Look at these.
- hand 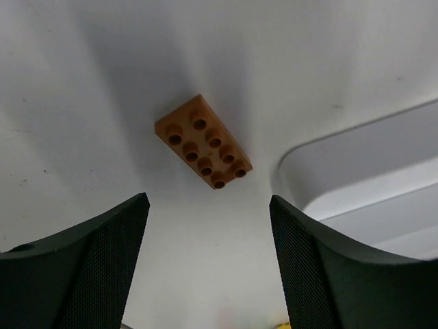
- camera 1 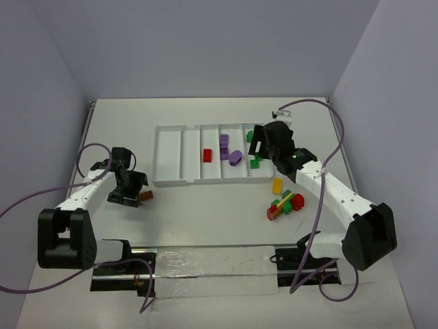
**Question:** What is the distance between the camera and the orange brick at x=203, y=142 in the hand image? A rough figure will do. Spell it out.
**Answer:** fifteen centimetres

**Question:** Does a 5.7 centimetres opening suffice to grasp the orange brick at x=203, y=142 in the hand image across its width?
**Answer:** yes

